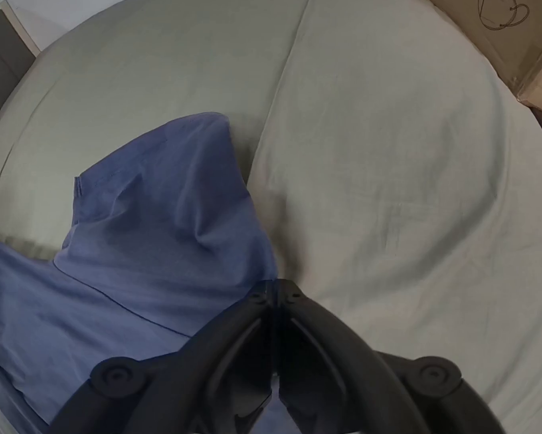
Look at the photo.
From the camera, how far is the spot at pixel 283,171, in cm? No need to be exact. I'd say 16 cm.
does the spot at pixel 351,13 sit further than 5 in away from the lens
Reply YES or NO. YES.
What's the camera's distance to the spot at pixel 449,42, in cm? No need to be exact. The depth is 21 cm.
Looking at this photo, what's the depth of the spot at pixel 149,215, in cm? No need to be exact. 16 cm.
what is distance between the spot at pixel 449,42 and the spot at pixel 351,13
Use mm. Around 177 mm, point to point.
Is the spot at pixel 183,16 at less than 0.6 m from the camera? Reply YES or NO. YES.
